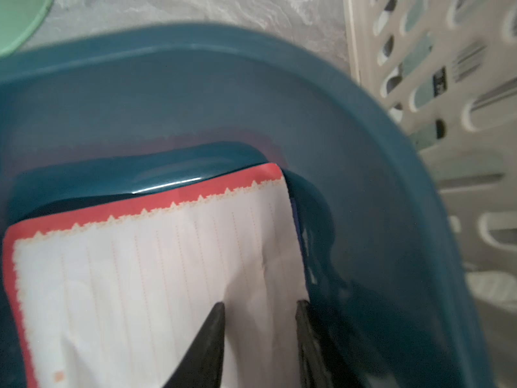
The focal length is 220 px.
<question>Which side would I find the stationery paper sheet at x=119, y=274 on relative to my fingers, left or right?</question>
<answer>left</answer>
